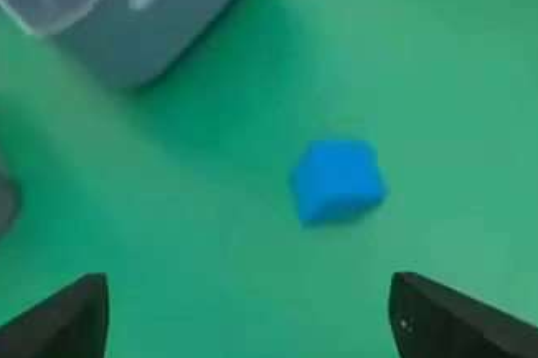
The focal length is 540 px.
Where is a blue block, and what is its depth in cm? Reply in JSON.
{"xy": [337, 180], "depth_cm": 23.3}
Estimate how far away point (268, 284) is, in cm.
24.9
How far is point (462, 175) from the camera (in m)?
0.23
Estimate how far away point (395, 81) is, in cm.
25.7
